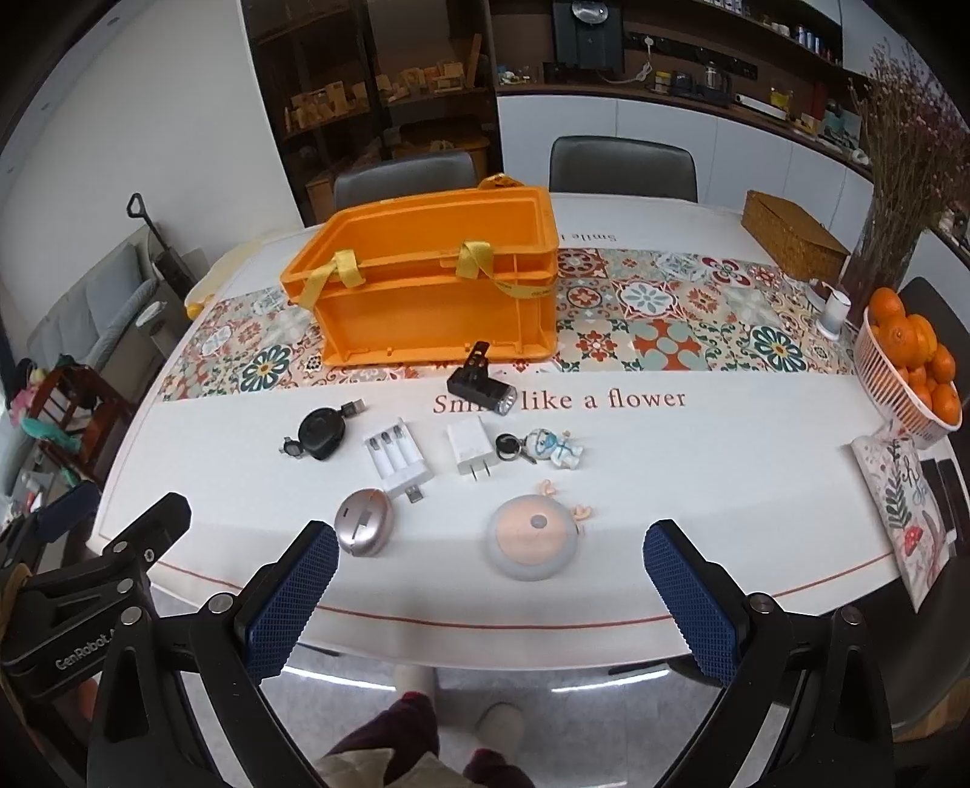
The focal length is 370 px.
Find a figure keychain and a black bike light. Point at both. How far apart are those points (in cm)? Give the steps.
Figure keychain: pixel (547, 449), depth ≈ 33.0 cm
Black bike light: pixel (483, 388), depth ≈ 37.7 cm
Offset in the image plane ≈ 8.2 cm
Depth offset = 37.7 - 33.0 = 4.7 cm
Distance = √(offset in the image plane² + depth offset²) = √(8.2² + 4.7²) = 9.5 cm
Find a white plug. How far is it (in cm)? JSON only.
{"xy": [471, 449], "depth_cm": 33.5}
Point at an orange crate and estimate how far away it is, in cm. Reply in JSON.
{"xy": [436, 297], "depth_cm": 36.8}
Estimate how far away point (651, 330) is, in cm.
44.1
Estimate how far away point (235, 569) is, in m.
0.295
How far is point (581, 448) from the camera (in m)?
0.335
